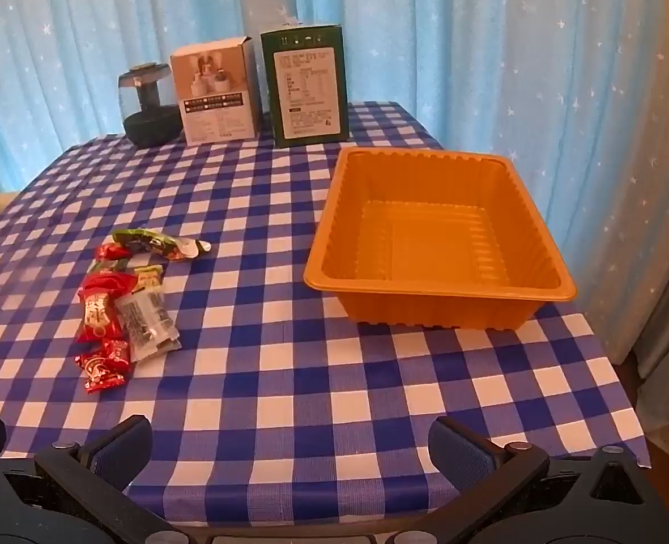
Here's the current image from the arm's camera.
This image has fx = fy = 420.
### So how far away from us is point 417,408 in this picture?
294 mm.

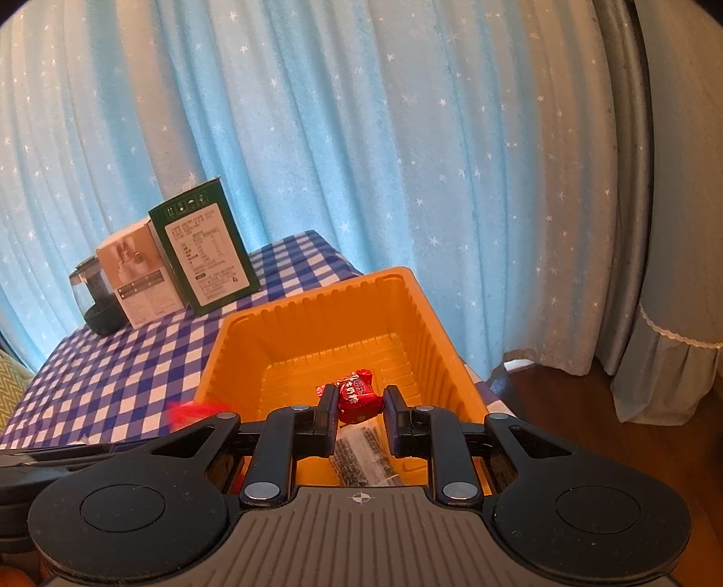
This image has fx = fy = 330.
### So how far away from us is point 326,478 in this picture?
240 mm.

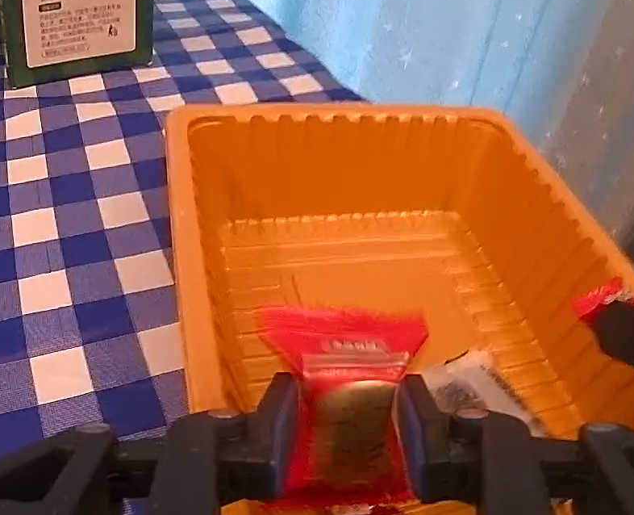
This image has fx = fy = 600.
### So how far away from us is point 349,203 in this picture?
365 mm.

